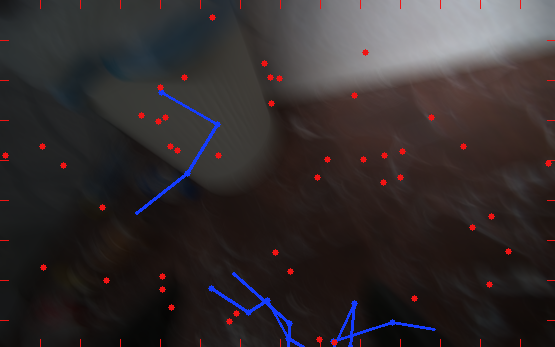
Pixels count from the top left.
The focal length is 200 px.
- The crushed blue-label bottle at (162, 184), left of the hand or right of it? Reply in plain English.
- For alignment with the crushed blue-label bottle at (162, 184), the direction of travel is left.
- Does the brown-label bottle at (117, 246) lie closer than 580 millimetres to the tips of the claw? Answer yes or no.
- Yes.
